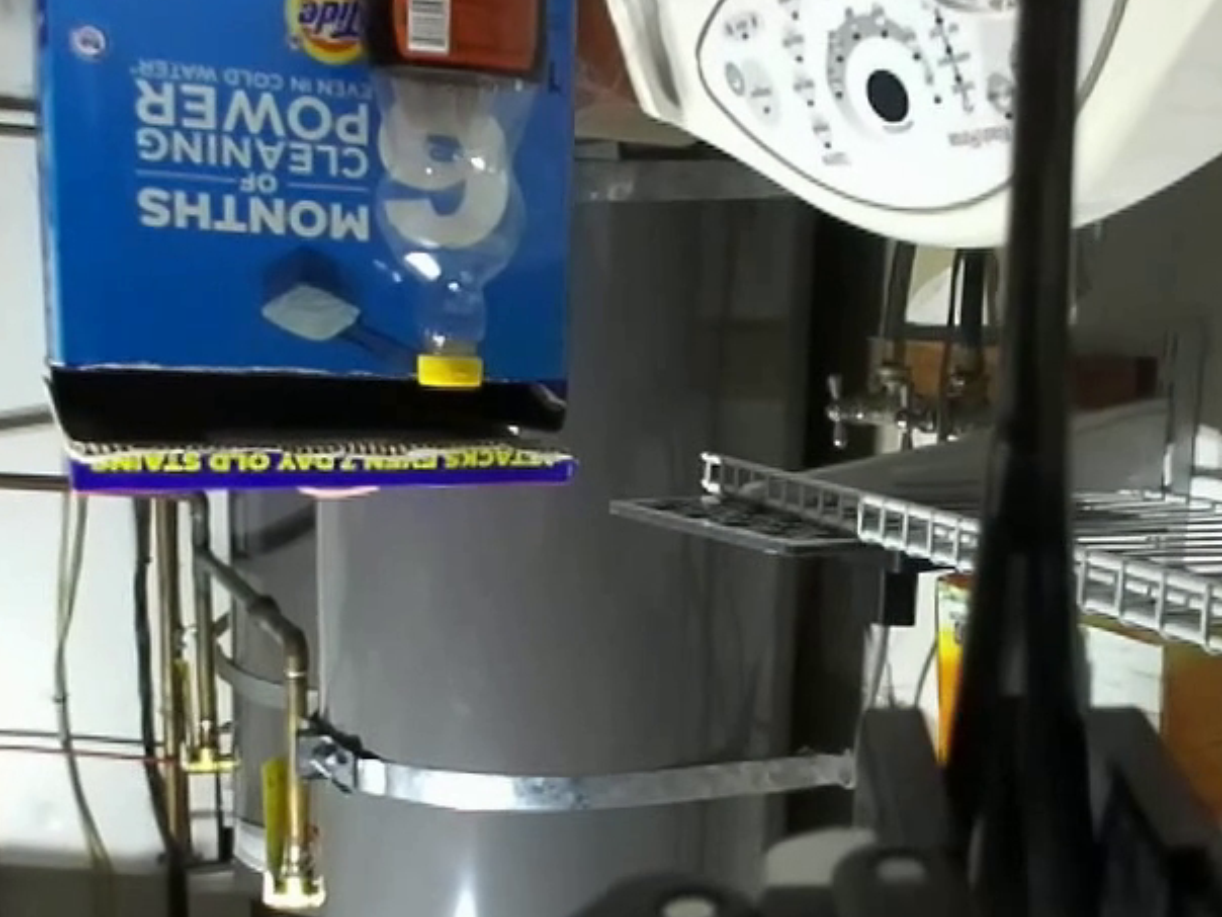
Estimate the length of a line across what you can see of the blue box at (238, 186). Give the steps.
Physical size ≈ 27.3 cm
Edges: (42, 185), (568, 188)
Apparent size = √((568 − 42)² + (188 − 185)²) = 526 px
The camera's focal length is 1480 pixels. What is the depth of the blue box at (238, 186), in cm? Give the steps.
Distance from the camera = focal length × physical size ÷ apparent size = 1480 × 27.3 ÷ 526 = 76.8 cm
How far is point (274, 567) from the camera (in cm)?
158.2
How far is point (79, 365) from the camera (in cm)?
76.6
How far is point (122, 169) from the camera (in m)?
0.760
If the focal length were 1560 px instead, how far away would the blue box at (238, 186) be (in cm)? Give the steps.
Distance from the camera = focal length × physical size ÷ apparent size = 1560 × 27.3 ÷ 526 = 81.0 cm
